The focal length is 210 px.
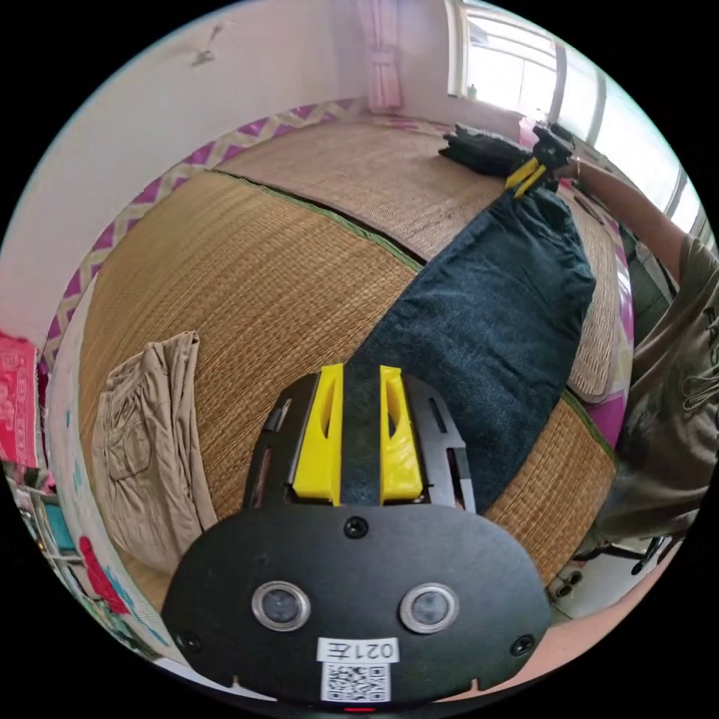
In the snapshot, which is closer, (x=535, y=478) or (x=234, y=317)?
(x=535, y=478)

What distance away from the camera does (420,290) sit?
11.82 inches

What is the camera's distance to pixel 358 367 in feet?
0.88

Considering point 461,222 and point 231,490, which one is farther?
point 461,222

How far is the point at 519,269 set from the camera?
0.31 metres

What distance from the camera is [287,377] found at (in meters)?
0.27

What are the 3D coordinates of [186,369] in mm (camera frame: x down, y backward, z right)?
(5, -272, -283)

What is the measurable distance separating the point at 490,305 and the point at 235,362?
40.3 centimetres

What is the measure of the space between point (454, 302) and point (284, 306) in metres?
0.26

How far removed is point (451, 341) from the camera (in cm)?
27.3

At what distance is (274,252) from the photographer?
36.0 centimetres

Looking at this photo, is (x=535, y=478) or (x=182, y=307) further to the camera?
(x=182, y=307)

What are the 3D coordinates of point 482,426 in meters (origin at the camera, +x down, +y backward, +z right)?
(0.075, -0.236, 0.153)

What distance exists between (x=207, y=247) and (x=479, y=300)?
2.050 ft

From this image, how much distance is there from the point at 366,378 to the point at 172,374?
313mm

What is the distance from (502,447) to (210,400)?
16.46 inches

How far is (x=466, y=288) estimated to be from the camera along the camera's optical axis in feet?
0.99

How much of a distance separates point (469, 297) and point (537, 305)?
0.459ft

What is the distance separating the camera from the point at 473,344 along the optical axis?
27.0cm

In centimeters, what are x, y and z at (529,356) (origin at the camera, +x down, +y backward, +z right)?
(-1.6, -26.0, 25.4)

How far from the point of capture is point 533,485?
204 mm
